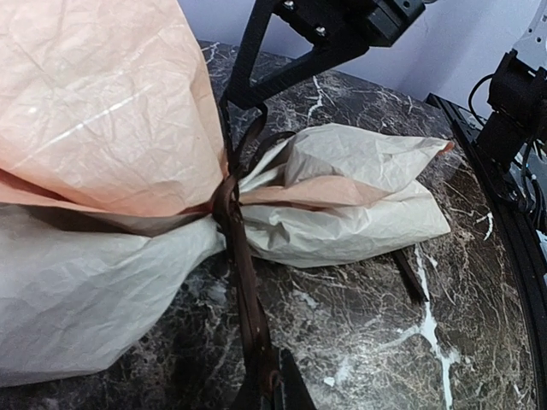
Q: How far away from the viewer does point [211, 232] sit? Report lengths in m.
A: 0.126 m
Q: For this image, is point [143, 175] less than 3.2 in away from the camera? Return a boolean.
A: False
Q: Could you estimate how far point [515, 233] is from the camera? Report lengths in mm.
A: 237 mm
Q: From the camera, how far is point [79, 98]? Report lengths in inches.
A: 3.3 in
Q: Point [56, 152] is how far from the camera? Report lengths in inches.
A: 3.1 in
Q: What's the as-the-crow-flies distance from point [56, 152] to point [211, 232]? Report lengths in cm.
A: 7.2 cm
